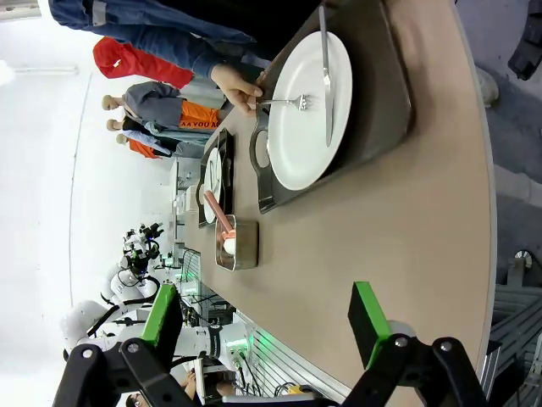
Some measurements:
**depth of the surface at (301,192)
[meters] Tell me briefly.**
The range from the camera to the surface at (301,192) is 0.503 m.

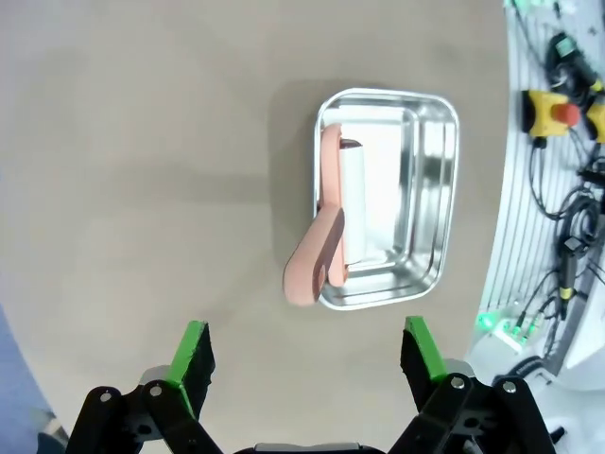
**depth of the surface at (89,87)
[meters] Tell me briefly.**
The range from the camera to the surface at (89,87) is 0.239 m.

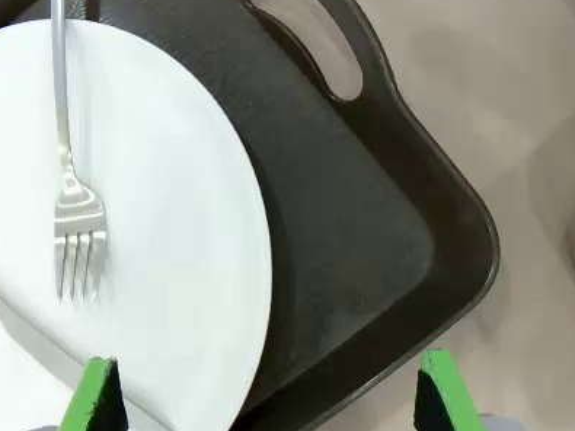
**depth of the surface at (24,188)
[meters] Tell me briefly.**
The range from the camera to the surface at (24,188) is 0.240 m.

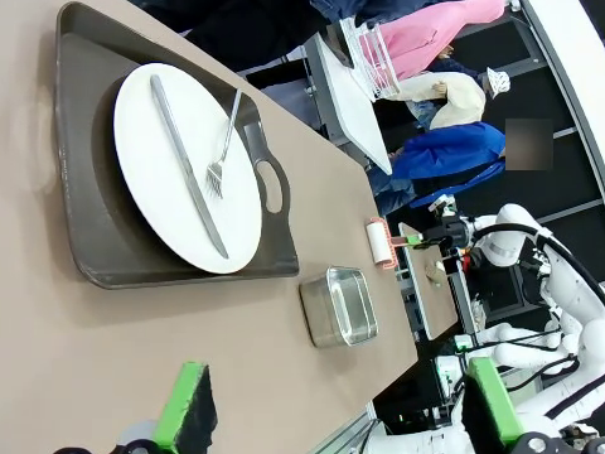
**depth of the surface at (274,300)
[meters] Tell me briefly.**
The range from the camera to the surface at (274,300) is 0.620 m.

